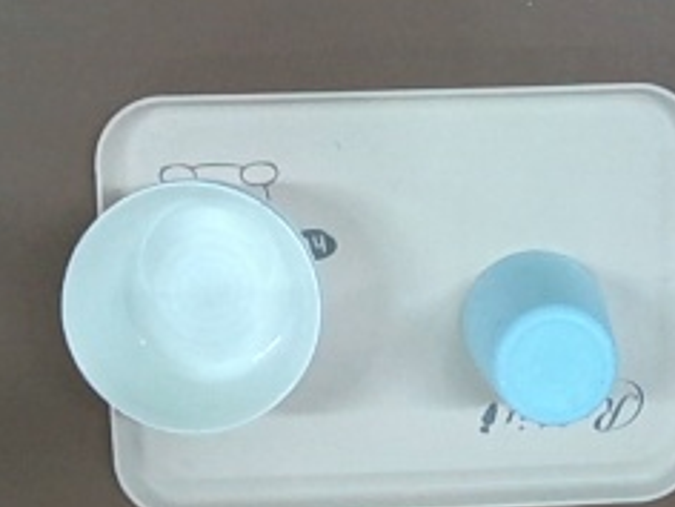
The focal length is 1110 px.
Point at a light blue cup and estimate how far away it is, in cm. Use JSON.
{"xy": [533, 316], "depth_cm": 48.7}
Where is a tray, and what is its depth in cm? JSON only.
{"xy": [413, 187], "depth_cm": 56.8}
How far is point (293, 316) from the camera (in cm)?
54.5
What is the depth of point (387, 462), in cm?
58.5
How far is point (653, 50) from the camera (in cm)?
56.7
